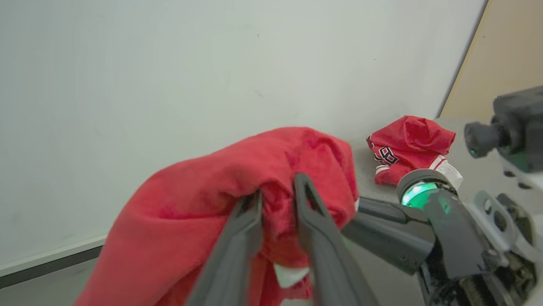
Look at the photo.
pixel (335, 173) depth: 11.6 centimetres
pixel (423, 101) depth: 140.4 centimetres
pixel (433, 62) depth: 126.9 centimetres
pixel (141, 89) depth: 56.8 centimetres
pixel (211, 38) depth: 61.0 centimetres
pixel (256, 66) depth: 71.4 centimetres
